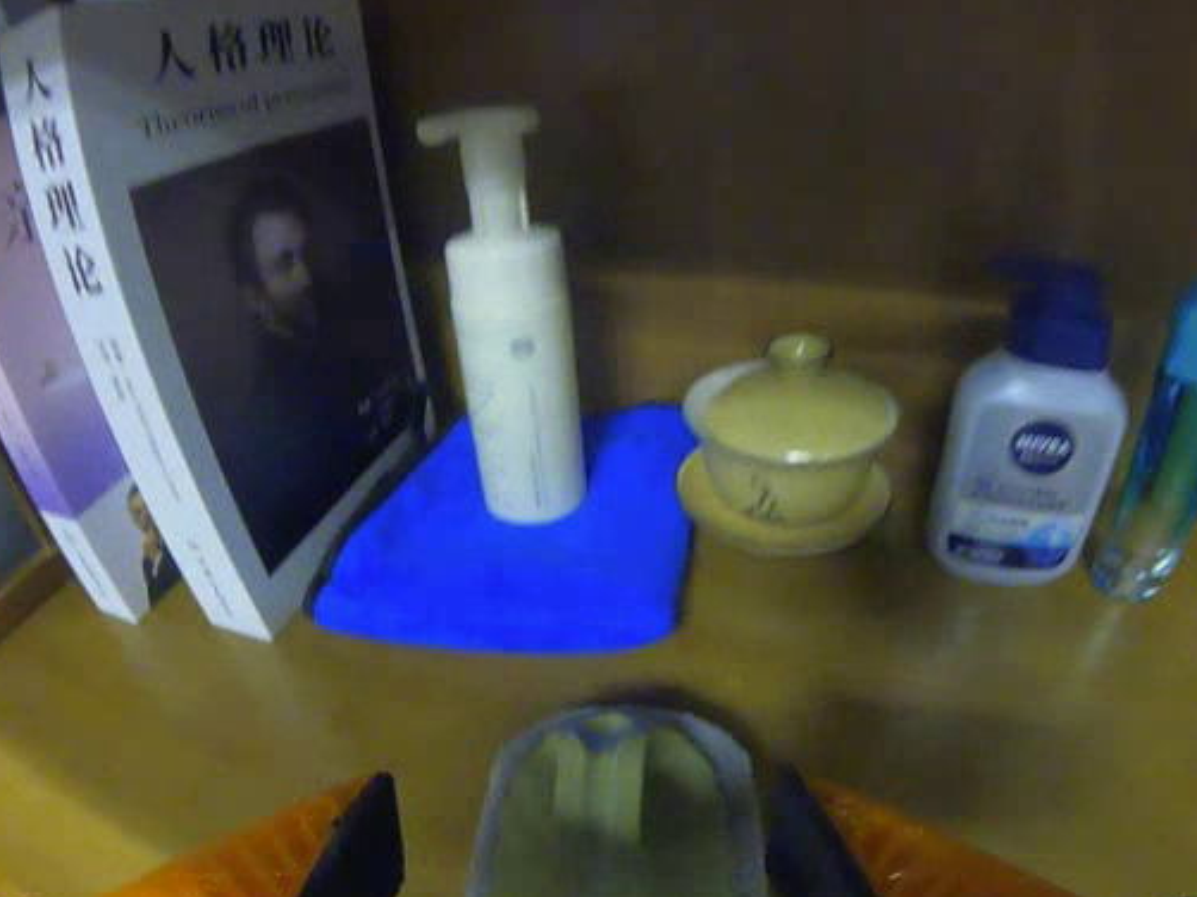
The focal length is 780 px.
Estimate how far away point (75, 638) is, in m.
0.286
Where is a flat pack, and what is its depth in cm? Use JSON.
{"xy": [616, 895], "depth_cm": 14.1}
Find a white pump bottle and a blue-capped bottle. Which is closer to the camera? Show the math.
White pump bottle: at (513, 335), depth ~ 27.2 cm
Blue-capped bottle: at (1183, 442), depth ~ 21.4 cm
Compare the depths: 21.4 < 27.2
Closer: blue-capped bottle
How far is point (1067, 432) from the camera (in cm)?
22.7
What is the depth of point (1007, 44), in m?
0.226
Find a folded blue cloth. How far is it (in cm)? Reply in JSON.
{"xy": [509, 561], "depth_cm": 28.7}
